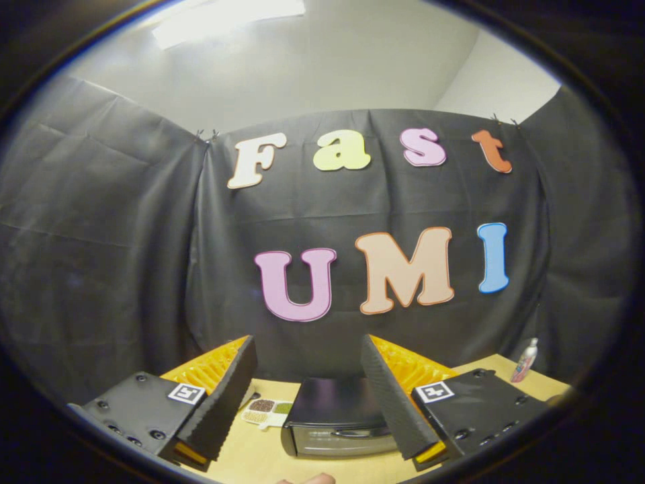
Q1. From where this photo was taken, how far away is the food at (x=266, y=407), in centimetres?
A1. 47.3 cm

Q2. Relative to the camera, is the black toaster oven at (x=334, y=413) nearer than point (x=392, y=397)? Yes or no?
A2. No

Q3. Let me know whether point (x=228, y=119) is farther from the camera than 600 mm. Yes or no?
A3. Yes

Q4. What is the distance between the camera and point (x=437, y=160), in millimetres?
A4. 799 mm

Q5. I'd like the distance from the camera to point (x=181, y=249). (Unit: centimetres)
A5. 82.8 cm

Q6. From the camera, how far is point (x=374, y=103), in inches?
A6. 46.0 in

